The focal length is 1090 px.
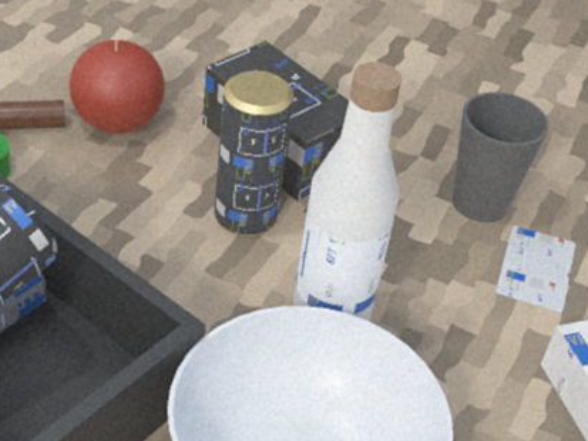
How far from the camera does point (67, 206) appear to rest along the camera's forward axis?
0.898m

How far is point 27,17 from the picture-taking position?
109.2cm

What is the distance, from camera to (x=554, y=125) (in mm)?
1052

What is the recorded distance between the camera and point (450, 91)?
107.5 centimetres

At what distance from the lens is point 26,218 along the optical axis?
0.681m

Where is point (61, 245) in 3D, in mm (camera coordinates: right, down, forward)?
(-167, 18, 774)

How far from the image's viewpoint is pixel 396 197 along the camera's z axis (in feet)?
2.412

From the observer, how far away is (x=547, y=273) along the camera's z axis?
90.0 cm

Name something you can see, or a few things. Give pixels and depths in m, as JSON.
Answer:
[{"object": "bowl", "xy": [309, 427], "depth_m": 0.757}, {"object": "cup", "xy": [494, 161], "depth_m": 0.883}, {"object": "card", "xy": [536, 269], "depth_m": 0.903}]

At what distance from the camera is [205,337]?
0.728 metres
